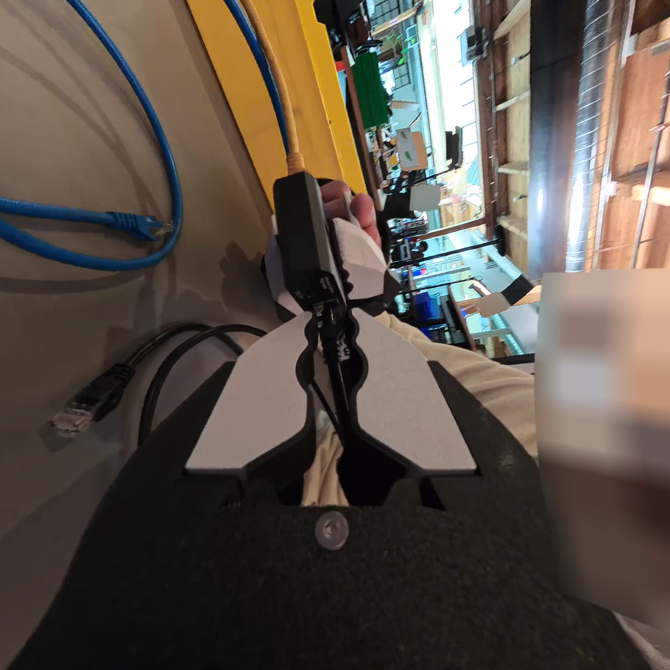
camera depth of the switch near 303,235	0.116 meters
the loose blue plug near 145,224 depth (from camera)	0.175 meters
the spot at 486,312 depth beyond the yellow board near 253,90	2.235 meters
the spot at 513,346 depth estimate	4.495 meters
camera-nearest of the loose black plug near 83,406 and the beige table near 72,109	the loose black plug
